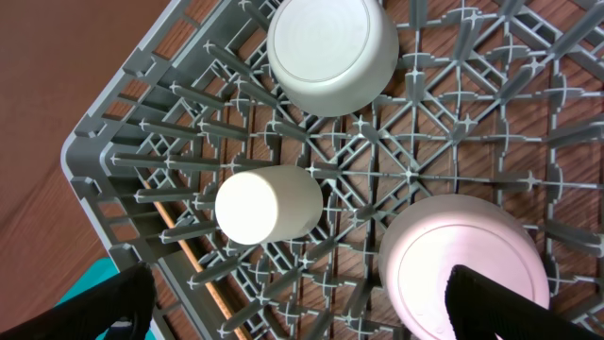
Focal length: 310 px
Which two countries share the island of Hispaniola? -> Haiti and the Dominican Republic share the island of Hispaniola.
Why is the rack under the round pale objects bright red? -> It isn't red; it's grey.
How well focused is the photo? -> The rack and the things in it look fairly sharp, while the dark gripper tips in the bottom corners are blurry.
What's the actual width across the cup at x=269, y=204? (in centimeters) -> 6.0 cm
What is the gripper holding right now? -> Nothing
